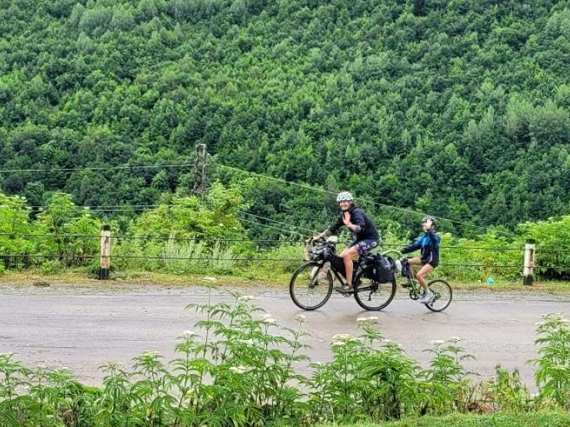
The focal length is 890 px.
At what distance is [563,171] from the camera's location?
197ft

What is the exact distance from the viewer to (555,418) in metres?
7.06

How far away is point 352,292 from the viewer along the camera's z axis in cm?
1458

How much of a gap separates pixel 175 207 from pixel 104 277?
4.53 meters

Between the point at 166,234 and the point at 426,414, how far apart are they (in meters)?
13.3

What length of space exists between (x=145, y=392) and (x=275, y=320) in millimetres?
6014

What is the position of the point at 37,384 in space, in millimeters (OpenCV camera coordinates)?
(-2419, 1667, 8697)

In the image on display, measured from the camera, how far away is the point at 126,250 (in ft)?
61.1

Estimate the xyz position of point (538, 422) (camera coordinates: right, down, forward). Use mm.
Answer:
(1970, 1629, 6956)

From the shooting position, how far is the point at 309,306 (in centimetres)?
1436

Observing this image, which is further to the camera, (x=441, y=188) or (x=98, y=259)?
(x=441, y=188)

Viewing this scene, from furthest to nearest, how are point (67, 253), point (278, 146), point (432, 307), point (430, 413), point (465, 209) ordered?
point (278, 146) → point (465, 209) → point (67, 253) → point (432, 307) → point (430, 413)

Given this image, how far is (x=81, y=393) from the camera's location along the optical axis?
717 cm

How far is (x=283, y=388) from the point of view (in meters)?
7.64

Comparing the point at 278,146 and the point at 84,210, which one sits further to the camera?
the point at 278,146

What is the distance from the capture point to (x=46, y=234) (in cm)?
1775

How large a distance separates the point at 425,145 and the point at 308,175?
11041 mm

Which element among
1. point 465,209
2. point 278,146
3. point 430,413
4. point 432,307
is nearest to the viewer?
point 430,413

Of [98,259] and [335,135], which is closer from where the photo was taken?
[98,259]

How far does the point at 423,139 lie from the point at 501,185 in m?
12.2

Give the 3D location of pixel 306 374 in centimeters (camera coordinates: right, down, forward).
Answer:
(23, 172, 954)

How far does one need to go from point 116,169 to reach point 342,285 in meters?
38.2

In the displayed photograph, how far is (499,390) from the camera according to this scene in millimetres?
8273
